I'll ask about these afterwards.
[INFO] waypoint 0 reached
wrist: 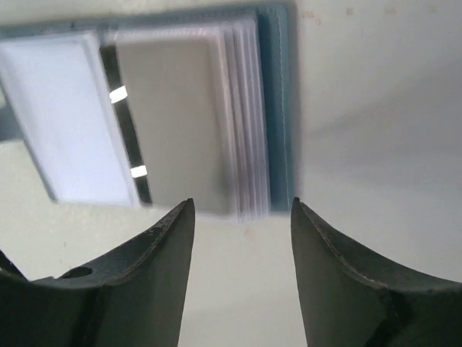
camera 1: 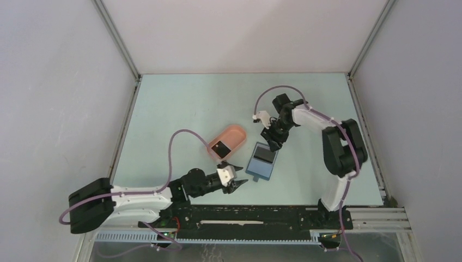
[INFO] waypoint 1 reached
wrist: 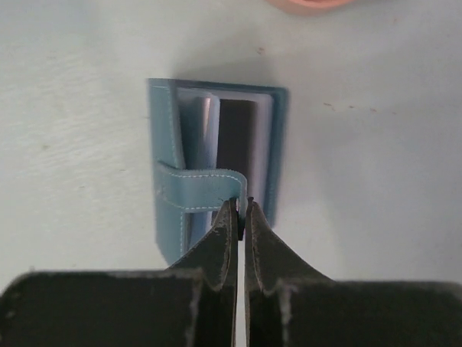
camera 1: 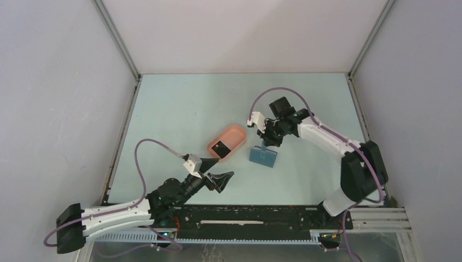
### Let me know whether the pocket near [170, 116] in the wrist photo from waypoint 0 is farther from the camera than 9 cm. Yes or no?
yes

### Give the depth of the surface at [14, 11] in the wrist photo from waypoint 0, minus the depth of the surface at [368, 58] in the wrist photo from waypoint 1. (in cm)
-4.1 cm

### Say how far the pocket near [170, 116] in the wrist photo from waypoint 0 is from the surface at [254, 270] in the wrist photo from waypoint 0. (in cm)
roughly 11.3 cm

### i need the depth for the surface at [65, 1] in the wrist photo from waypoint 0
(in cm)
roughly 15.7 cm

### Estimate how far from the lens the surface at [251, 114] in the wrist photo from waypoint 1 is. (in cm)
roughly 21.3 cm

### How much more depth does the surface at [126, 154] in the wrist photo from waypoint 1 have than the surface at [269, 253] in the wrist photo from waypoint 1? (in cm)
roughly 14.6 cm

